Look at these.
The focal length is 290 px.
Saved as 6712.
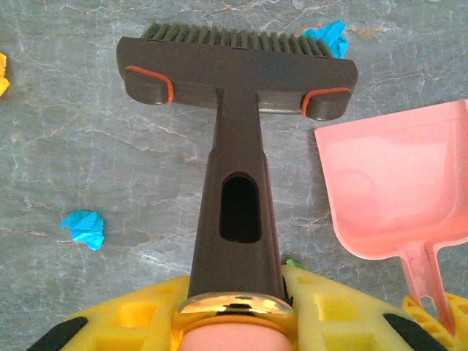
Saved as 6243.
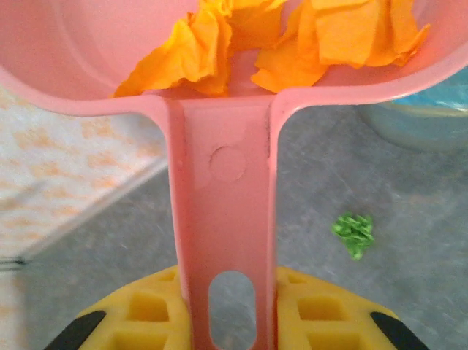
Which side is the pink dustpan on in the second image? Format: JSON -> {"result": "left"}
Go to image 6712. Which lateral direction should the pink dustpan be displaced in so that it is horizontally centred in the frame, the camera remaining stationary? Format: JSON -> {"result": "left"}
